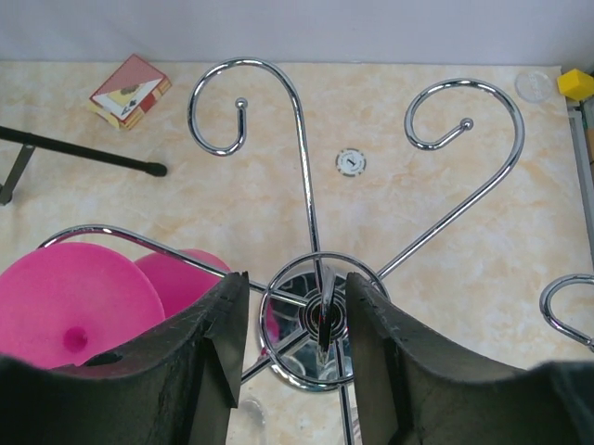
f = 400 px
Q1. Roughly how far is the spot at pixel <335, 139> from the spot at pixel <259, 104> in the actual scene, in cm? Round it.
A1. The real-world distance between the spot at pixel <335, 139> and the spot at pixel <259, 104> is approximately 12 cm.

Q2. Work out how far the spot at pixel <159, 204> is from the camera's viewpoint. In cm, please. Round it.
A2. The spot at pixel <159, 204> has a depth from the camera of 53 cm.

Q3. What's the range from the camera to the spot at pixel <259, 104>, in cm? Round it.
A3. In this image, the depth of the spot at pixel <259, 104> is roughly 56 cm.

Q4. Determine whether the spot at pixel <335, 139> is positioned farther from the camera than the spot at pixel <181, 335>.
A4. yep

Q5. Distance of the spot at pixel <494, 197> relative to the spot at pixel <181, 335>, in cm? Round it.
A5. Taking depth into account, the spot at pixel <181, 335> and the spot at pixel <494, 197> are 52 cm apart.

